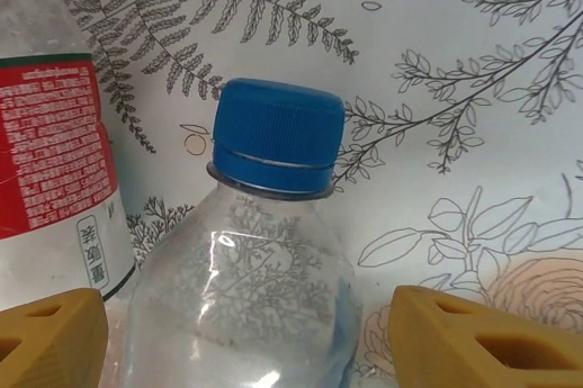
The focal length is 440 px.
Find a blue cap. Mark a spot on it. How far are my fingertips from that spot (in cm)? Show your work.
Where the fingertips would meet: pixel (248, 311), depth ≈ 9.4 cm
Blue cap: pixel (278, 131), depth ≈ 9.7 cm
Forward = object depth − fingertip depth = 9.7 − 9.4 = 0.3 cm
Right of the fingertips ≈ 0.7 cm
Down from the fingertips ≈ -3.8 cm
Straight-line distance = √(forward² + right² + down²) = √(0.3² + 0.7² + (-3.8)²) = 3.9 cm
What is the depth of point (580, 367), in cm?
6.2
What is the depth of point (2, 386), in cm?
5.8
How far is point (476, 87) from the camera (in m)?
0.12
